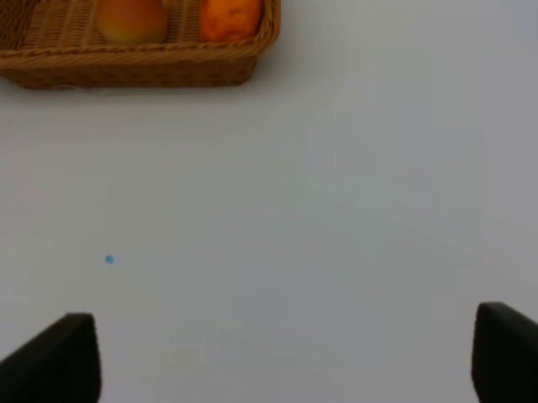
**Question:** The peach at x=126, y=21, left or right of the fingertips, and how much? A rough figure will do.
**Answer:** 13 cm to the left

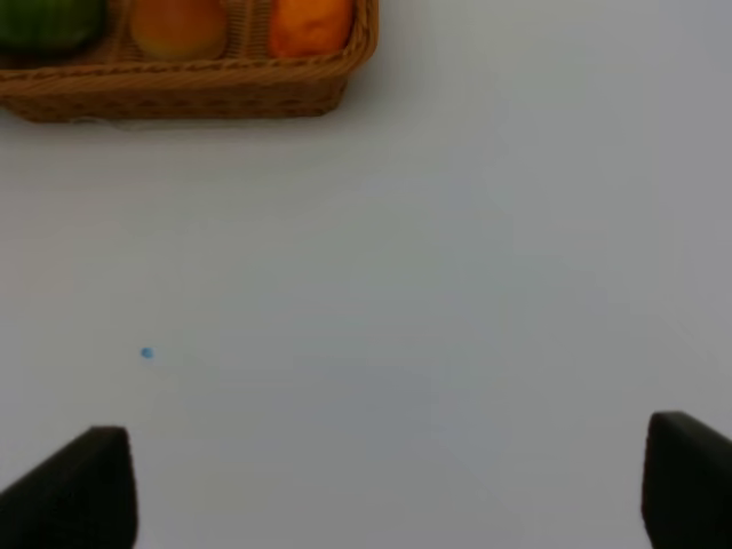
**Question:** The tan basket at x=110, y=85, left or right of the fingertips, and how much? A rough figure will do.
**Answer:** 16 cm to the left

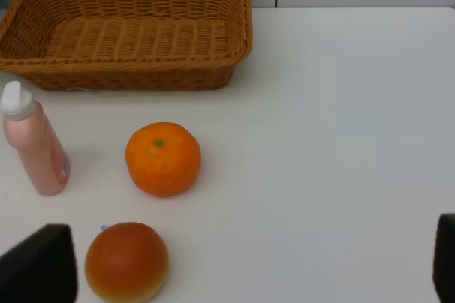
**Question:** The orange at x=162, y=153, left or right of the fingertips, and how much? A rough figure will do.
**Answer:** 7 cm to the left

